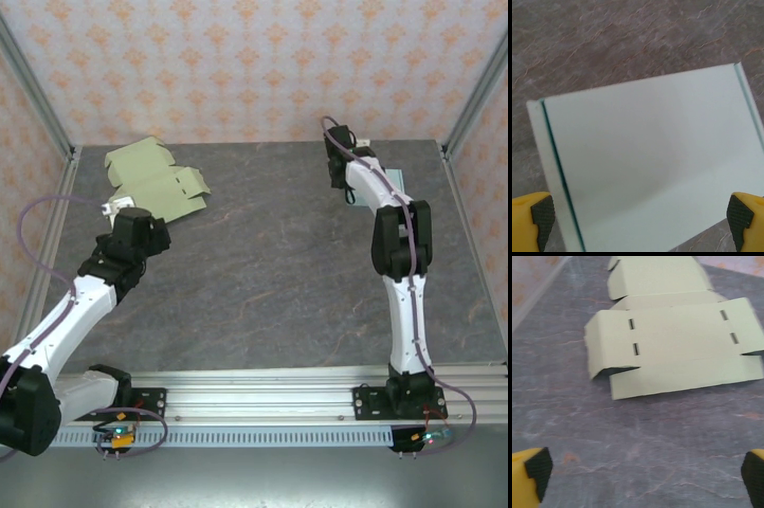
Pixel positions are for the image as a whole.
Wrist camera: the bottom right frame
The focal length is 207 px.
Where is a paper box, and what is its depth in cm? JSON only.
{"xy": [676, 345], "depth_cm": 29.1}
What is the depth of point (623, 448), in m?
0.251
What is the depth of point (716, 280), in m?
0.406
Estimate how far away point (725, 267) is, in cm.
43.1
